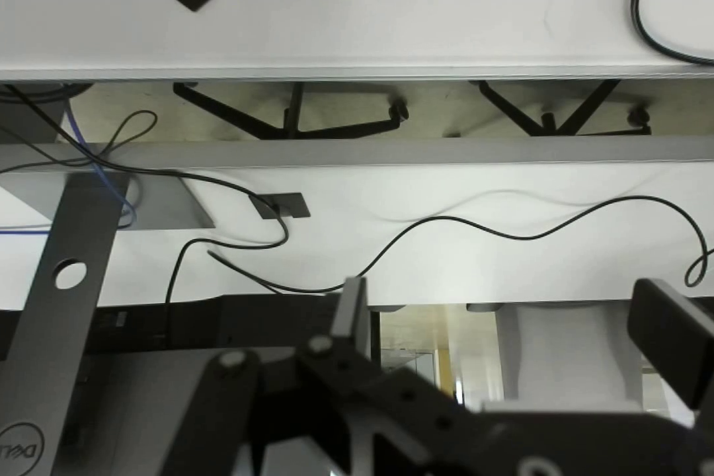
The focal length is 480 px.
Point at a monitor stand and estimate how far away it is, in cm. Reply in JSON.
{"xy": [57, 330], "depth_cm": 54.7}
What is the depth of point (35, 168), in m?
0.595
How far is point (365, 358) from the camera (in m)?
0.112
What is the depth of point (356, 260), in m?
0.927
